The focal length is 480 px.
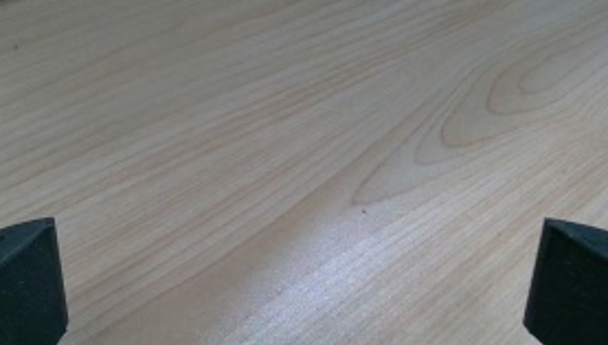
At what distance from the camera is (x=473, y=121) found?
159mm

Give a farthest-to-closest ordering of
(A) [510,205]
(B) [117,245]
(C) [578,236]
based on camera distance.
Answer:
(A) [510,205]
(B) [117,245]
(C) [578,236]

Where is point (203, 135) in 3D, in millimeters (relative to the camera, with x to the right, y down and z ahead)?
(-31, -11, 142)

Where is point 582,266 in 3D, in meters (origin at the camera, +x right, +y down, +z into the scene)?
(0.041, 0.014, 0.075)

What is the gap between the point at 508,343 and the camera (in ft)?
0.352

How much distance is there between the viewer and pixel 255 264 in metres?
0.113

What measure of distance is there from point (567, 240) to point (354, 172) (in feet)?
0.217

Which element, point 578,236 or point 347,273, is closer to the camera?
point 578,236

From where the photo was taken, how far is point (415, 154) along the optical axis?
0.478ft

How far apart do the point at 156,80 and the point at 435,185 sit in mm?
95

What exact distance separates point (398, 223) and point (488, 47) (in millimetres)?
98

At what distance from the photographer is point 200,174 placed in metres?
0.130

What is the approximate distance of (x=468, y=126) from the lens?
0.517 ft

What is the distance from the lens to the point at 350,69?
17.2cm

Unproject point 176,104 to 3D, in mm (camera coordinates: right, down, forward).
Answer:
(-41, -22, 150)

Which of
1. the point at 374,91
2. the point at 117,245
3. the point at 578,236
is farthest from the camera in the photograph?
the point at 374,91

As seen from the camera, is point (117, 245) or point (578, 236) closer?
point (578, 236)

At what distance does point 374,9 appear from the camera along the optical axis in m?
0.203

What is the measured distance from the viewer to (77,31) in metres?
0.173

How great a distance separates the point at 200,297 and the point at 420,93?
0.103 metres

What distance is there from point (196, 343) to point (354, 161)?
70 mm

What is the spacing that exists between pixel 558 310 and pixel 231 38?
140mm

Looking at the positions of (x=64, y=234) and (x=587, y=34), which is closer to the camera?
(x=64, y=234)
